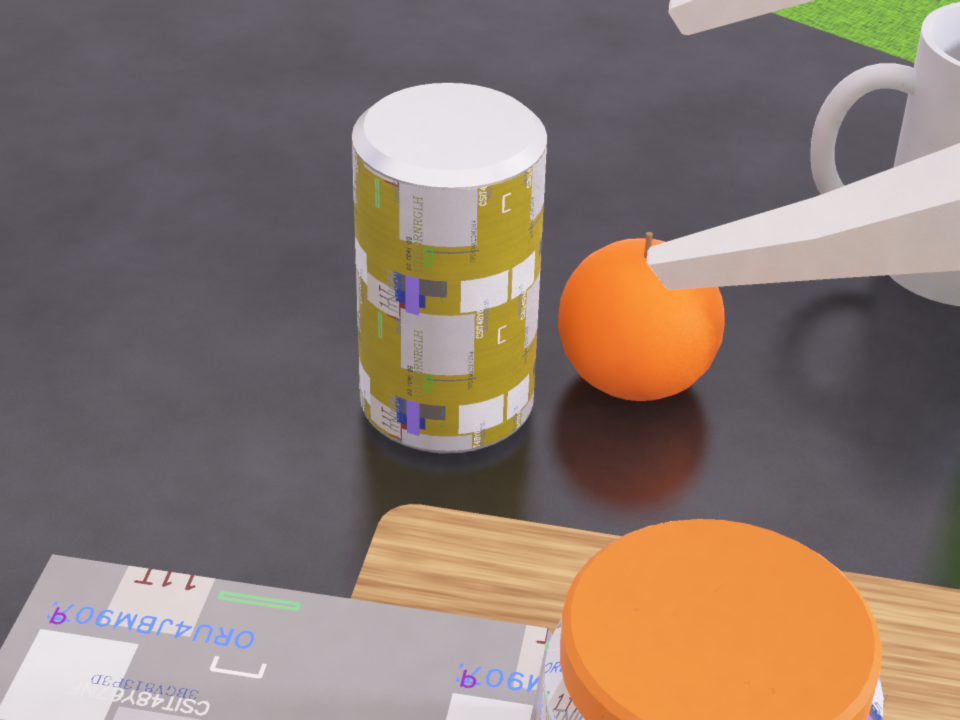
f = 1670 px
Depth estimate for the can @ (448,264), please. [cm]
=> 55.7 cm
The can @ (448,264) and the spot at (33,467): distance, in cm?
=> 17.4 cm
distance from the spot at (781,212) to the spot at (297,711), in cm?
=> 20.7 cm
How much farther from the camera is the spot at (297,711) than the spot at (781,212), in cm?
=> 8.8 cm
